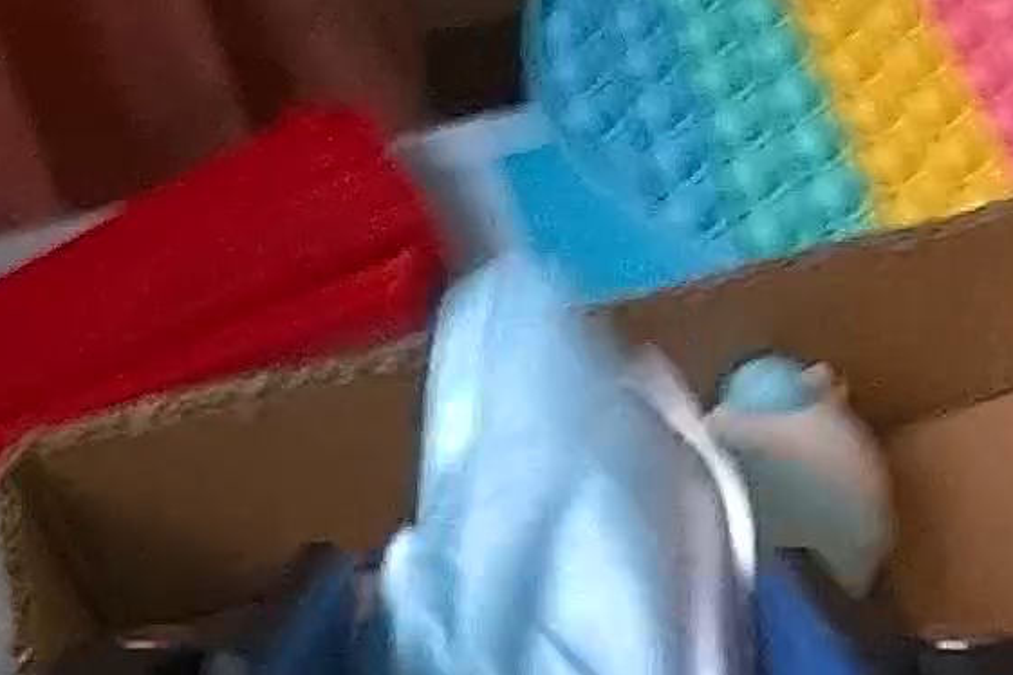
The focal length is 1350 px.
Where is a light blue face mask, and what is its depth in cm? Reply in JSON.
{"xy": [555, 654], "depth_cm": 12.9}
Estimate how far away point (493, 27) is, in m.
1.174
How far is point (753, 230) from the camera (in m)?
0.328
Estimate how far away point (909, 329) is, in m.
0.266
